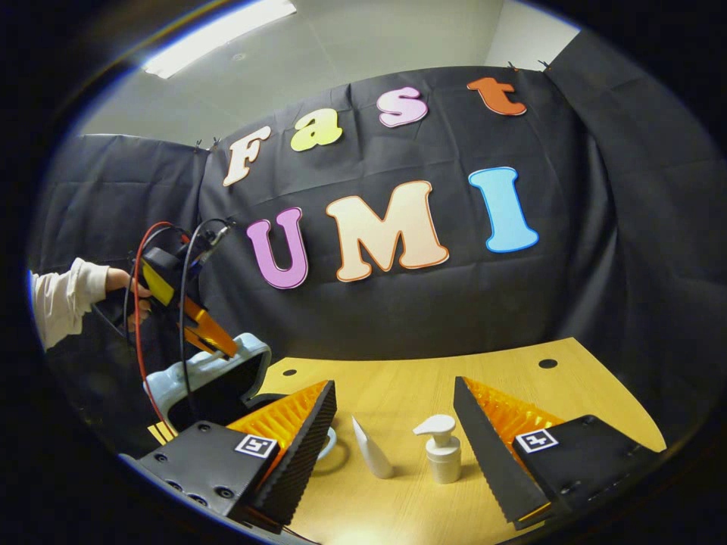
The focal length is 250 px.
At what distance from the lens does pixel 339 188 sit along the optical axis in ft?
2.897

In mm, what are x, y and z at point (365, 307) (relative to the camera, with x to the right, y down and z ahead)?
(5, 139, 838)

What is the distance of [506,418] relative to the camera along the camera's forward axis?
79mm

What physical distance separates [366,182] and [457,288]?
53.9cm

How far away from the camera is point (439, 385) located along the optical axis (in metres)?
0.585

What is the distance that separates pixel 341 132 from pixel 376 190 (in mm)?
407

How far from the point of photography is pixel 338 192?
88.2cm

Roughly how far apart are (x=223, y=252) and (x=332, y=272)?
0.628 meters

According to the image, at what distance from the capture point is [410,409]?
0.508 m

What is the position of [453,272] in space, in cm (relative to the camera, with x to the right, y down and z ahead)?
(28.4, 0.0, 73.3)

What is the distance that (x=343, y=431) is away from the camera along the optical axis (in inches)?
18.10

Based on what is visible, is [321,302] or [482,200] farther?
[321,302]

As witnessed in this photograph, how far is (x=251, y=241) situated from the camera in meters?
0.997

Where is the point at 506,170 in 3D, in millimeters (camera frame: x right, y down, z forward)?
(477, -408, 663)

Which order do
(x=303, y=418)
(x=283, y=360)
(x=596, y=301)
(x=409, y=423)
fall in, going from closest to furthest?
(x=303, y=418) → (x=409, y=423) → (x=596, y=301) → (x=283, y=360)

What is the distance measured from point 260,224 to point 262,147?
1.771 ft

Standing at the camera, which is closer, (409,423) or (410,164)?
(409,423)

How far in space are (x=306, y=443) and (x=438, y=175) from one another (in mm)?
871

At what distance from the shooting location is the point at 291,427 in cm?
8.8

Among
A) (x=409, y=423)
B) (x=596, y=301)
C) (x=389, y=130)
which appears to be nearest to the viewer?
(x=409, y=423)

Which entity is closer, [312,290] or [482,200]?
[482,200]

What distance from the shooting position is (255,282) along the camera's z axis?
99.4 cm

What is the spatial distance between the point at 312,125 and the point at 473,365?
1345 millimetres
